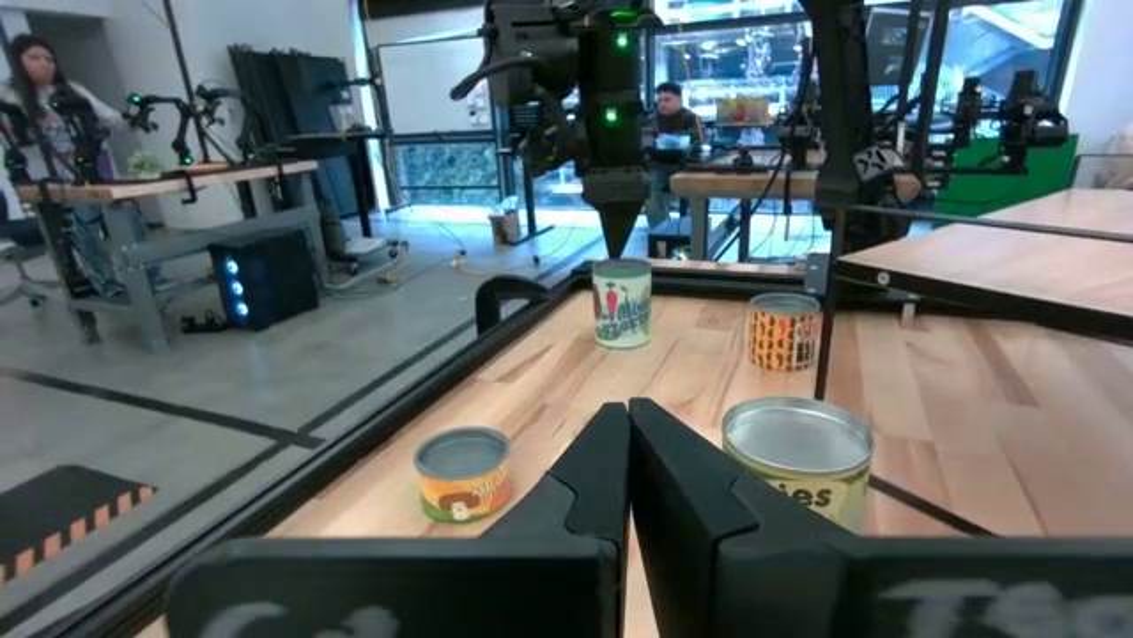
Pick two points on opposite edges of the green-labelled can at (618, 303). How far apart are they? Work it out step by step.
True span ≈ 5.8 cm
Opposite edges: (595, 303), (650, 303)
Span in pixels = 650 - 595 = 55 px
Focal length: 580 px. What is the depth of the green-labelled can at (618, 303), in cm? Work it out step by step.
Depth = focal length * true span / span in pixels = 580 * 5.8 / 55 = 61.2 cm
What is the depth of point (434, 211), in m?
4.89
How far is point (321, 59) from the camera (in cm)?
409.5
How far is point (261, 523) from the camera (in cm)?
35.5
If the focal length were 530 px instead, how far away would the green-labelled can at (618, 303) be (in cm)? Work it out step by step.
Depth = focal length * true span / span in pixels = 530 * 5.8 / 55 = 55.9 cm
